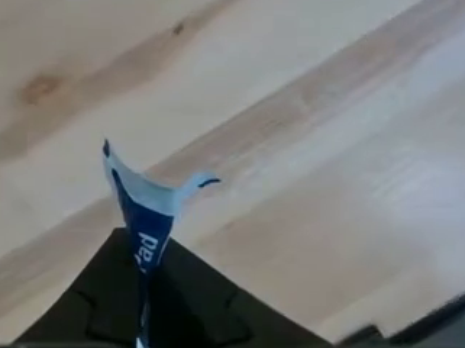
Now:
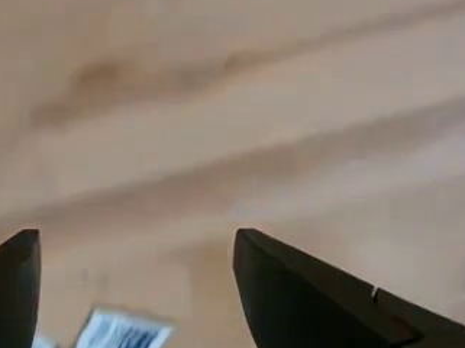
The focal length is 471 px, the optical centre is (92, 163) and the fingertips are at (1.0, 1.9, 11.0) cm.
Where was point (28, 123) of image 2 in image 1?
out of view
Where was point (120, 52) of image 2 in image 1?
[58, 55]
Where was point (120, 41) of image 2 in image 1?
[54, 43]
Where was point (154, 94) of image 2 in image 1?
[109, 89]
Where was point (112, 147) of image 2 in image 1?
[85, 157]
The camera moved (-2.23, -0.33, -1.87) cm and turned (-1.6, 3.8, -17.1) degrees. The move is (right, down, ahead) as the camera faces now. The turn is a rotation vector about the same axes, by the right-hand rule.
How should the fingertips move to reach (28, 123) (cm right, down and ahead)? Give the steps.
Same point in image 1: out of view, so can't triangulate
Depth ~ 19.2 cm
Right of the camera = (x - centre x) * depth / focal length = (28 - 92) * 19.2 / 471 = -2.6 cm
Down from the camera = (y - centre y) * depth / focal length = (123 - 163) * 19.2 / 471 = -1.6 cm
Offset = (right, down, depth) - fingertips = (-2.6, -1.6, 19.2) - (1.0, 1.9, 11.0) = (-3.6, -3.5, 8.2) cm
Between the fingers? no
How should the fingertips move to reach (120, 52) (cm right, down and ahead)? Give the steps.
Same point in image 1: (58, 55)
Lens distortion: small
With the camera's turn undone = (58, 55) rotated by (1.6, -3.8, 17.1) degrees = (62, 31)
Disparity in x = 62 - 120 = -58 px
Pixels from centre = 62 - 92 = -30 px
Depth = (focal length * move right - pixels from centre * move ahead) / disparity = (471 * (-2.23) - (-30) * (-1.87)) / (-58) = (-1050.33 - 56.1) / (-58) = -1106.43 / (-58) = 19.1 cm
Right of the camera = (x - centre x) * depth / focal length = (120 - 92) * 19.1 / 471 = 1.1 cm
Down from the camera = (y - centre y) * depth / focal length = (52 - 163) * 19.1 / 471 = -4.5 cm
Offset = (right, down, depth) - fingertips = (1.1, -4.5, 19.1) - (1.0, 1.9, 11.0) = (0.1, -6.4, 8.1) cm
Between the fingers? no
